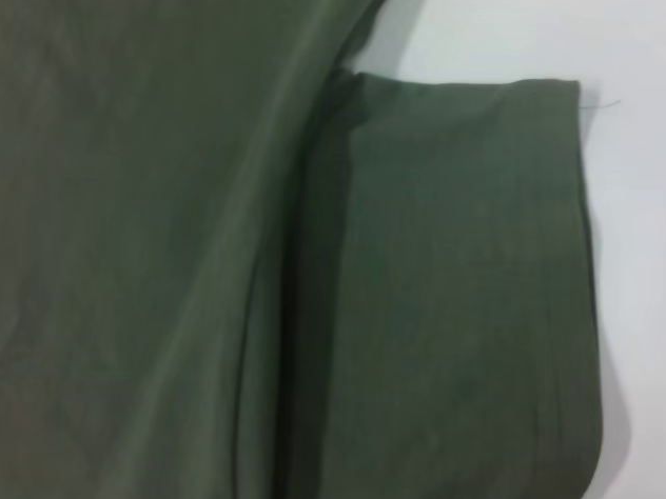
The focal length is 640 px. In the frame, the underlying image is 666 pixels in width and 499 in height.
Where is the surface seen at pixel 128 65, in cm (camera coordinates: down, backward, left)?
(-7.9, -27.7, 8.8)

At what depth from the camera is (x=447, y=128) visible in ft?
0.796

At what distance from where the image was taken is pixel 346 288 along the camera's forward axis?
231mm

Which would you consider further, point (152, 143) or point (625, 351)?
point (152, 143)

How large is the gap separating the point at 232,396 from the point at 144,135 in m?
0.116

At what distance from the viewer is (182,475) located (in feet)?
0.727

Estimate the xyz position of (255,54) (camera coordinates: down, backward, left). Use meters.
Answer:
(-0.081, -0.268, 0.032)

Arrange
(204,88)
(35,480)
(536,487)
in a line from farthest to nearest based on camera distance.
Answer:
(204,88)
(35,480)
(536,487)

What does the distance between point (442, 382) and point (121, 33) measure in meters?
0.202

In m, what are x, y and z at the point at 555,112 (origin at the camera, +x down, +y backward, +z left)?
(-0.051, -0.240, -0.083)

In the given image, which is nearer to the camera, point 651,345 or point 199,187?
point 651,345

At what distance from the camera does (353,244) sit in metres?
0.236

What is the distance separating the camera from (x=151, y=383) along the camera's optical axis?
0.234 metres

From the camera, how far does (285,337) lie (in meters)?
0.231

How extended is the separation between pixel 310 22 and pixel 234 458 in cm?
17.2

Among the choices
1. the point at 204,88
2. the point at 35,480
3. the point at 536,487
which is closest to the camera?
the point at 536,487

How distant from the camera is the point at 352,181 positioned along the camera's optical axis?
24.3cm

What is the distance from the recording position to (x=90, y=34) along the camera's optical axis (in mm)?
286

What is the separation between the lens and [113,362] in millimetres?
241

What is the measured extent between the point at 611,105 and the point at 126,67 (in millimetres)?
196

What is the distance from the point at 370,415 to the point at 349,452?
14 mm

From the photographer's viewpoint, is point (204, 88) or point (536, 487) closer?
point (536, 487)

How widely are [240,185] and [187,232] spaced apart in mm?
28
